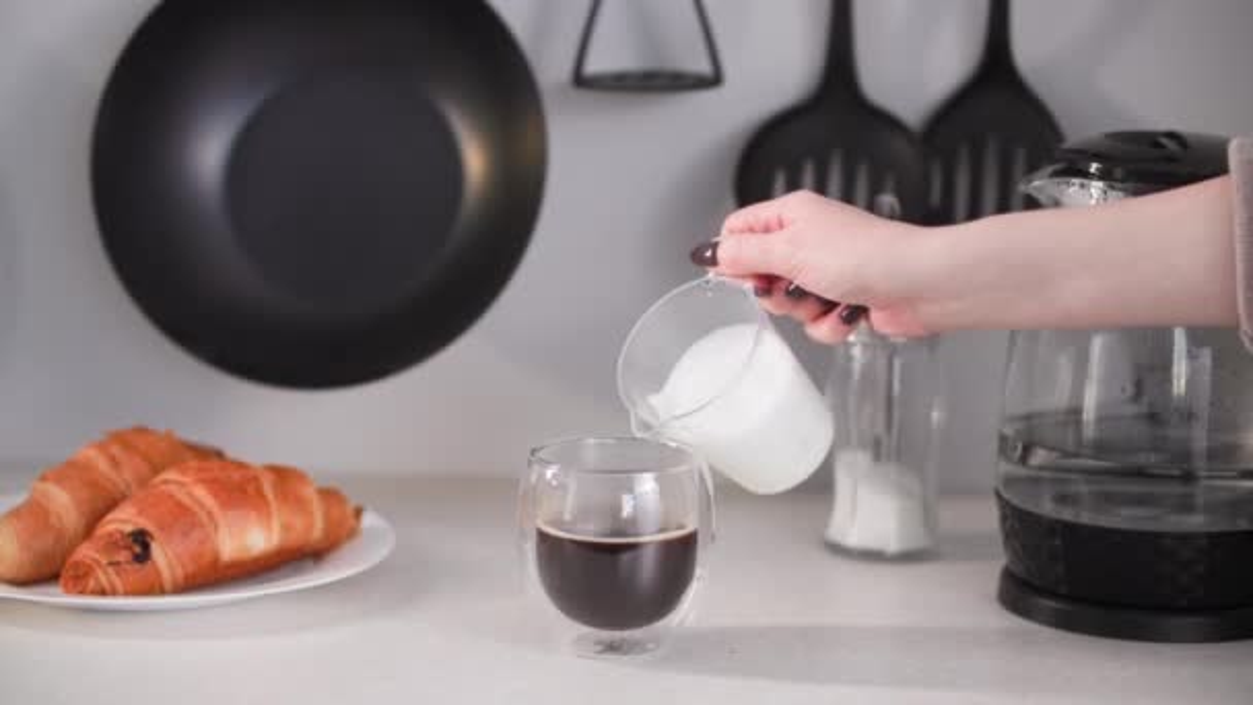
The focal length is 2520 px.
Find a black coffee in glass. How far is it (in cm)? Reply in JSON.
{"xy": [617, 576], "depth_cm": 115.2}
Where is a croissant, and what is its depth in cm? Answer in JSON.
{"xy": [209, 530], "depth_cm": 122.2}
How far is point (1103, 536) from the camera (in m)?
1.212
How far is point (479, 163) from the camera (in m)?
1.473
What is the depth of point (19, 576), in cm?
123.7
